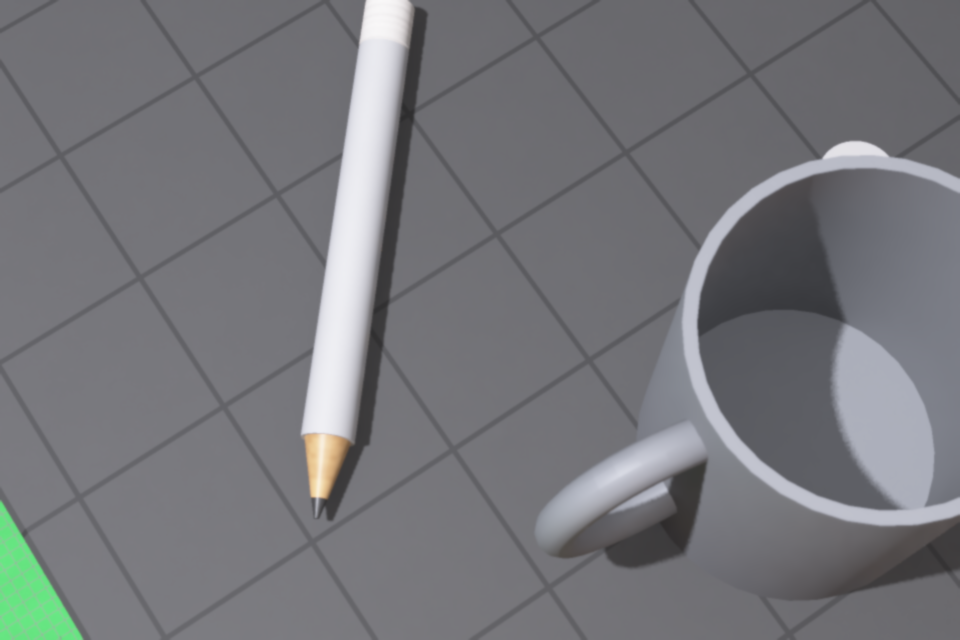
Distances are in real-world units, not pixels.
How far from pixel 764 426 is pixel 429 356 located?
0.296ft

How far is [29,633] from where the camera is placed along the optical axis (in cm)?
102.7

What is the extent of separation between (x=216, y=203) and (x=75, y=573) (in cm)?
10.7

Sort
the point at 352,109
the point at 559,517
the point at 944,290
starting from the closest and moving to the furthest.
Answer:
1. the point at 559,517
2. the point at 944,290
3. the point at 352,109

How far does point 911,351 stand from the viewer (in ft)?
1.357

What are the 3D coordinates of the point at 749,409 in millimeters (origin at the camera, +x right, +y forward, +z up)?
(71, 421, -23)

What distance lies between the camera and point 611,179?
17.55 inches

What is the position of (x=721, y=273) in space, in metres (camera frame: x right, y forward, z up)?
(0.056, 0.374, 0.011)

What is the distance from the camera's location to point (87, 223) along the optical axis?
17.35 inches

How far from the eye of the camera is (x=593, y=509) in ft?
1.106

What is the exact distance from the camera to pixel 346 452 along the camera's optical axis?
41.3 centimetres

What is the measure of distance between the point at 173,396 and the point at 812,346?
17.0 centimetres

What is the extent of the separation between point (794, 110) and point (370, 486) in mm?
160

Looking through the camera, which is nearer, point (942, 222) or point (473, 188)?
point (942, 222)

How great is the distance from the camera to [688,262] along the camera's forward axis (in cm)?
43.8

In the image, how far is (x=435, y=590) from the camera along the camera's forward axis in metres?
0.409

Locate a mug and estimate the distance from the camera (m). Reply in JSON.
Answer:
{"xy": [800, 388], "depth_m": 0.422}

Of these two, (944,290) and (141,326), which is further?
(141,326)
